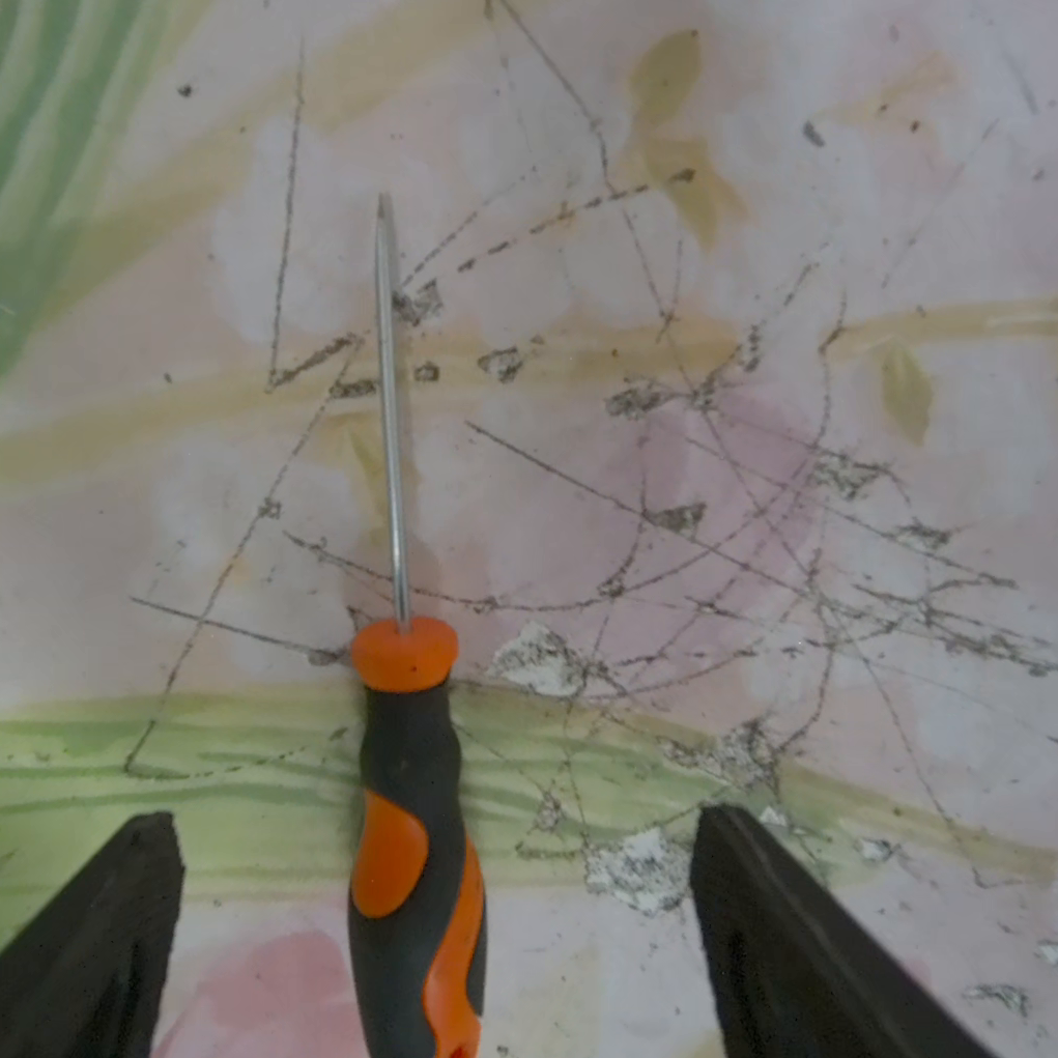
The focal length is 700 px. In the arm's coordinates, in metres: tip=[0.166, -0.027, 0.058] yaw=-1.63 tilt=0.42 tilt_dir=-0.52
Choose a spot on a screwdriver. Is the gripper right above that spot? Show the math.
Screwdriver: at (416, 884)
Spot straight below the gripper: (406, 747)
Gap right in the picture ≈ 0.001 m
Gap up in the picture ≈ -0.023 m
Picture right, in the arm's axes = (cos(yaw), sin(yaw)) = (cos(-1.63), sin(-1.63)) = (-0.059, -0.998)
Picture up, in the arm's axes = (-sin(yaw), cos(yaw)) = (0.998, -0.059)
Move = gap right × picture right + gap up × picture up = 0.001 × (-0.059, -0.998) + (-0.023) × (0.998, -0.059) = (-0.023, 0.000) m
Target = tip + move = (0.166, -0.027) + (-0.023, 0.000) = (0.143, -0.027) m
Length of the move = √((-0.023)² + 0.000²) = 0.023 m
Lined up (within 0.02 m)? 0.023 ≥ 0.02, so no
